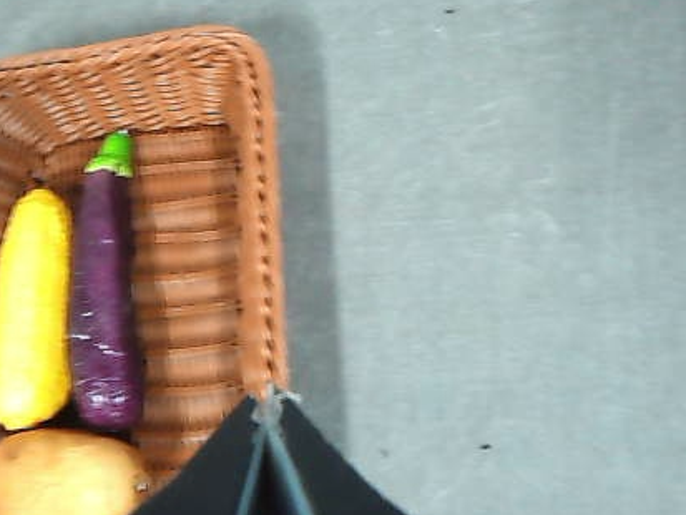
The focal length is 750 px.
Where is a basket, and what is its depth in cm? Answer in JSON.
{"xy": [245, 203], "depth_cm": 40.5}
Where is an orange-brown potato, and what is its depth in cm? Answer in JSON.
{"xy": [60, 482], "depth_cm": 36.2}
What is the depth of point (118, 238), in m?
0.405
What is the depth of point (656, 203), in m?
0.391
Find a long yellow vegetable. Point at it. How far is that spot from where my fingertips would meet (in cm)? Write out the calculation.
Where the fingertips would meet: pixel (273, 413), depth ≈ 13.4 cm
Long yellow vegetable: pixel (30, 308), depth ≈ 39.8 cm
Ahead = object depth - fingertip depth = 39.8 - 13.4 = 26.4 cm
Right of the fingertips ≈ -12.9 cm
Down from the fingertips ≈ -0.5 cm
Straight-line distance = √(ahead² + right² + down²) = √(26.4² + (-12.9)² + (-0.5)²) = 29.4 cm
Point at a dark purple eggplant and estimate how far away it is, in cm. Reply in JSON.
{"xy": [103, 298], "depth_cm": 39.4}
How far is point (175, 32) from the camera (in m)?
0.388
